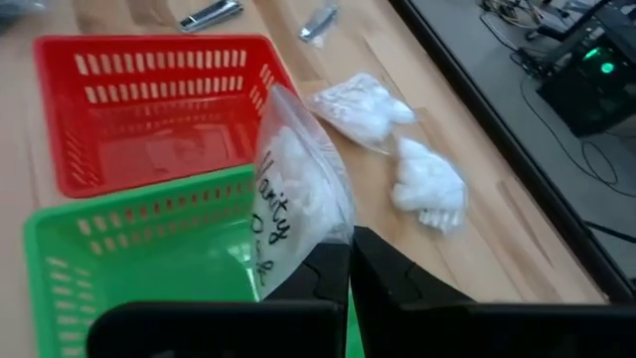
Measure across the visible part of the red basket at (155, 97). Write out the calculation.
True size ~ 15.2 cm
Edges: (47, 120), (289, 78)
Apparent size = sqrt((289 - 47)**2 + (120 - 78)**2) = 246 px
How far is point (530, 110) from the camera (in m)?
2.265
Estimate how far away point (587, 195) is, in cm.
200.8
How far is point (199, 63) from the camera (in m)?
0.252
